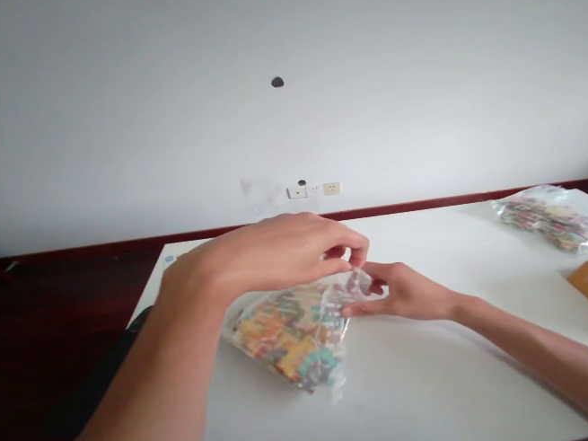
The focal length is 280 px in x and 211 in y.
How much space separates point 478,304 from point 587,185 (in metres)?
2.335

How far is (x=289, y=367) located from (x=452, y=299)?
20.6 centimetres

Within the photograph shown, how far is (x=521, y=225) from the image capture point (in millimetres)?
459

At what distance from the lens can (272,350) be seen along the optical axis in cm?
32.5

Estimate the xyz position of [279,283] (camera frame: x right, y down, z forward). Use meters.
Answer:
(-0.009, 0.058, 0.196)

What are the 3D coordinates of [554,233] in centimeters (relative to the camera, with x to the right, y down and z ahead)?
(45.5, 3.0, 41.8)

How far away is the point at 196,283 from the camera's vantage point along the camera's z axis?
6.95 inches

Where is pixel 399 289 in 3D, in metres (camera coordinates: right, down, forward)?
(0.121, 0.104, 0.300)

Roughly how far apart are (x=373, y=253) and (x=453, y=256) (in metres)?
0.145

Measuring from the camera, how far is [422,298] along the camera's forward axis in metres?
0.288

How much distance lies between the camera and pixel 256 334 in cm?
34.6

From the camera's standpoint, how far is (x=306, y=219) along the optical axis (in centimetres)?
22.1

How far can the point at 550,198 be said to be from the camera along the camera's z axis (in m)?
0.499

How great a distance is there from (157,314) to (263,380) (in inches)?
8.47

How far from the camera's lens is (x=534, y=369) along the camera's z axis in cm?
24.3

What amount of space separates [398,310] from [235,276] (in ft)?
0.676

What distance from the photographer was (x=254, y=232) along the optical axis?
20.4cm
